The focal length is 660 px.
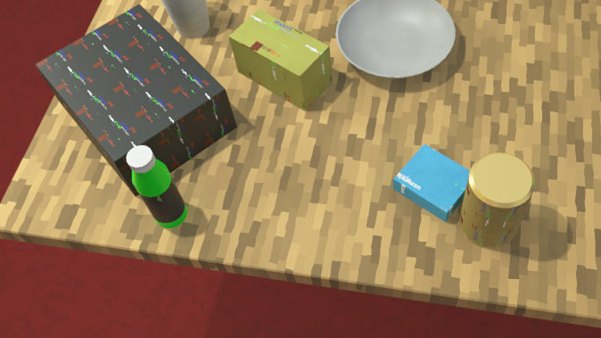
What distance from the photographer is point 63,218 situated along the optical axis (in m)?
0.899

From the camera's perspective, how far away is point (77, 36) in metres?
2.353

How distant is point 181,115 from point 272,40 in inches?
6.83

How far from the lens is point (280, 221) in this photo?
34.00 inches

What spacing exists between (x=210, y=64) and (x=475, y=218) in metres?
0.480

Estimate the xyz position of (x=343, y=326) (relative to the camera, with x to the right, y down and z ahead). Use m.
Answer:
(0.112, 0.407, 1.692)

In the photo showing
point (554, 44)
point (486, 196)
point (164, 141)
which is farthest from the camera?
point (554, 44)

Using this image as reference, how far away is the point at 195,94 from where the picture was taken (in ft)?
2.883

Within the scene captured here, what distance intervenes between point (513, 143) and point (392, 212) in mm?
199

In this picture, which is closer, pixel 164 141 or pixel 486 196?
pixel 486 196

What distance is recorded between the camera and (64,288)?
6.008 ft

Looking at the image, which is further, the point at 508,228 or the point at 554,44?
the point at 554,44

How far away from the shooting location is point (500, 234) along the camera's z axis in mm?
778

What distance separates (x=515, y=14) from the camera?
101.9 centimetres

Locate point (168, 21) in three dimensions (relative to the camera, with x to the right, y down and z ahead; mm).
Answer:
(-214, -238, 1082)

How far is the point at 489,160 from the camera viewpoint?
0.754 meters

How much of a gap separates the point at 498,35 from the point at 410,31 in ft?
0.437

